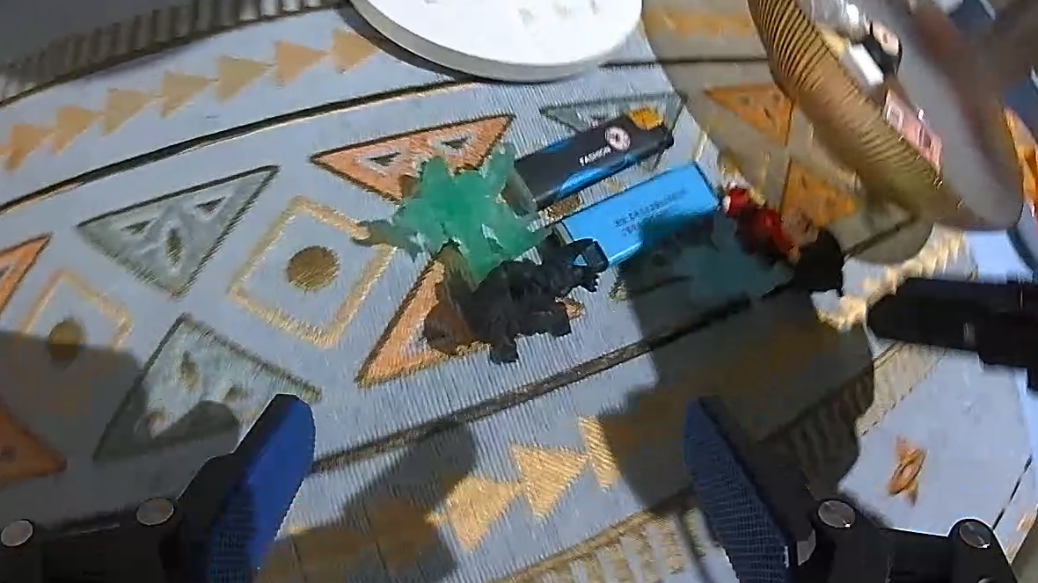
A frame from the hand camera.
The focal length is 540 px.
In 'from the camera, the dark blue-black lighter is on the ___ of the small red toy near x=759, y=218', which option is correct, right or left?
Answer: left
If the robot turned its wrist camera as little as possible so that the gold tray near x=807, y=91 ended up dead centre, would it turn left or right?
Answer: right
Starting at the small red toy near x=759, y=218 in the picture, which horizontal direction leads toward the dark blue-black lighter, right or left?
Answer: left
